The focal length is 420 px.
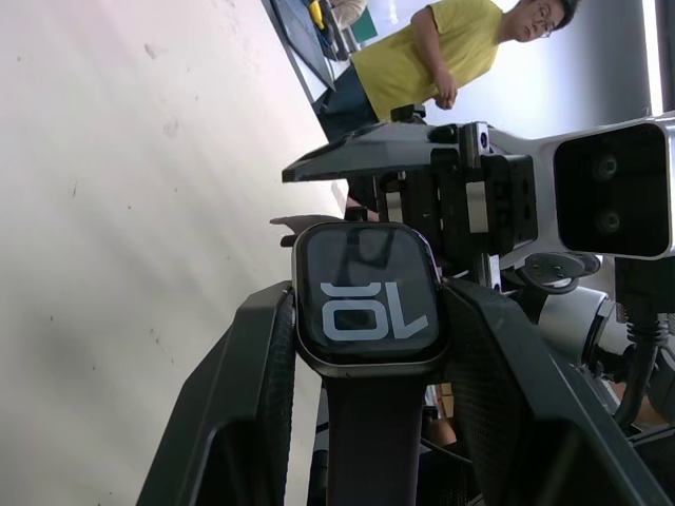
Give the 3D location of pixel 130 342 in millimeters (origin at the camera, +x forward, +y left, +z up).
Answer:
(173, 87, -38)

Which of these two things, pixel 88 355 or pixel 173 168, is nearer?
pixel 88 355

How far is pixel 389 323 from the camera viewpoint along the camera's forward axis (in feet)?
0.30

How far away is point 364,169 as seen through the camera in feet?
0.40

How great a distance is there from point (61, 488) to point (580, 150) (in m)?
0.20

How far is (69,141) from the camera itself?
0.18 meters

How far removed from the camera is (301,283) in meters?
0.10

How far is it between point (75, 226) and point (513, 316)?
17.0 centimetres

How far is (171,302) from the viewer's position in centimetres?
20.3

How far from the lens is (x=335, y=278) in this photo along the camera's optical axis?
0.10 m

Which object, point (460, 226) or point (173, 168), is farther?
point (173, 168)

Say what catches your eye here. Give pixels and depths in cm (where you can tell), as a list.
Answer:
- yellow shirt (396,72)
- black strap (370,442): 9.0 cm

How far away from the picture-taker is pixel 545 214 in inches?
6.23

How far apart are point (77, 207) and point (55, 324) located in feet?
0.17

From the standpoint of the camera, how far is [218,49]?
1.189ft

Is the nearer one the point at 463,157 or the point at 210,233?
the point at 463,157

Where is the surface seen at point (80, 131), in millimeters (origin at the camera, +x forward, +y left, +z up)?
(189, 118, 55)

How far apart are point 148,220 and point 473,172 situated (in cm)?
15.6
